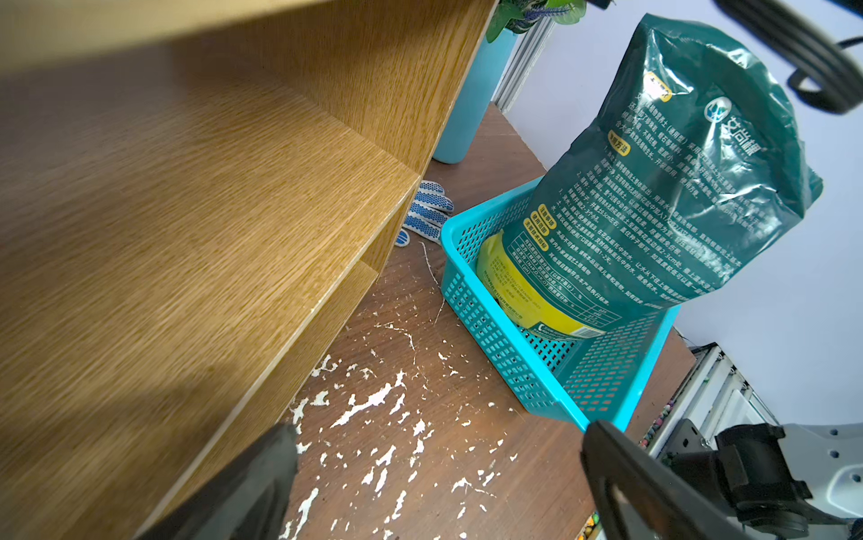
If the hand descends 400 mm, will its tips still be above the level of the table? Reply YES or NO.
NO.

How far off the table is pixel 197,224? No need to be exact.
About 172 mm.

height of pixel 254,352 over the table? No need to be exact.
About 171 mm.

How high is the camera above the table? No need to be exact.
About 335 mm.

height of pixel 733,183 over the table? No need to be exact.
About 266 mm.

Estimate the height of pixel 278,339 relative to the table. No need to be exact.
About 171 mm.

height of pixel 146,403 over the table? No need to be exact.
About 171 mm.

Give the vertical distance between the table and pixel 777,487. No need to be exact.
About 133 mm.

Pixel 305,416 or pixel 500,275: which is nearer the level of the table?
Pixel 305,416.

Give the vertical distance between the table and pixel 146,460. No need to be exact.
About 171 mm.

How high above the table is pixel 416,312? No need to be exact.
About 0 mm.

